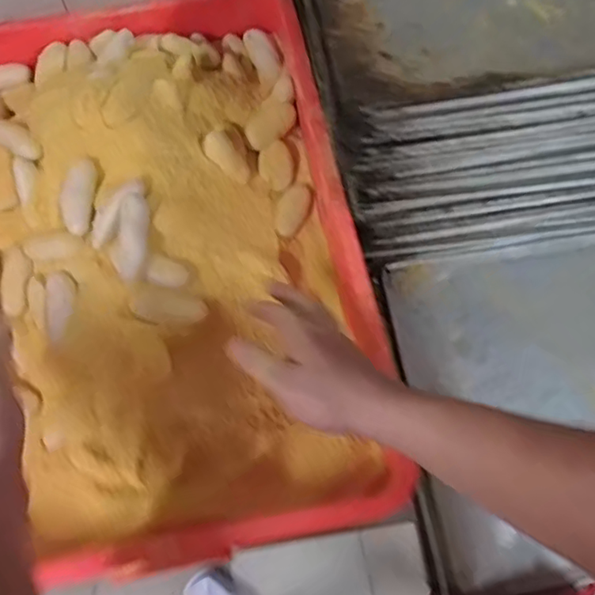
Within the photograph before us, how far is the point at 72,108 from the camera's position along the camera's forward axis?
594 millimetres

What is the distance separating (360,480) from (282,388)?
16.2cm

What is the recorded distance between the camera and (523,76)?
17.28 inches

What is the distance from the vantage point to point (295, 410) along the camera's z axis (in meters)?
0.42

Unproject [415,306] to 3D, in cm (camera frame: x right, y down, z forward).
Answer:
(12.5, 1.0, 61.3)

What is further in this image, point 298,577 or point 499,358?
point 298,577

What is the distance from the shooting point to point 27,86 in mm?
723

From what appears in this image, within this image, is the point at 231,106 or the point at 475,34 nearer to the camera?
the point at 475,34

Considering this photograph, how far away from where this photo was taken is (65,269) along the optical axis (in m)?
0.59

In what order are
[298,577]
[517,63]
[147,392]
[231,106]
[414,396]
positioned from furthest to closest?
[298,577] → [231,106] → [147,392] → [517,63] → [414,396]

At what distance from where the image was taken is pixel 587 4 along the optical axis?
47.2 centimetres

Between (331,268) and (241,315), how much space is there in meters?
0.12

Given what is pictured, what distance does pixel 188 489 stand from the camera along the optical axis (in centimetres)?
50.2

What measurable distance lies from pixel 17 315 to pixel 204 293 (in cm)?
19.9

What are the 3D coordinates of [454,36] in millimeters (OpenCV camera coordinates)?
(126, -210, 466)

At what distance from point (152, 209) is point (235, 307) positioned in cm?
12.7

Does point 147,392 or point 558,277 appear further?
point 558,277

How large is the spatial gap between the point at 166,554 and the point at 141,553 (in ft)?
0.06

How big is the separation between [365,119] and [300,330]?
0.17 meters

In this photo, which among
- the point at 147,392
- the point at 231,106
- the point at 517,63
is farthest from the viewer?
the point at 231,106

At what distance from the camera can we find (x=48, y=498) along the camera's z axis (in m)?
0.53

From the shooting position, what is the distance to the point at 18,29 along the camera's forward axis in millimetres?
694

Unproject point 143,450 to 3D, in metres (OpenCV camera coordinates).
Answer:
(-0.136, 0.135, 0.513)
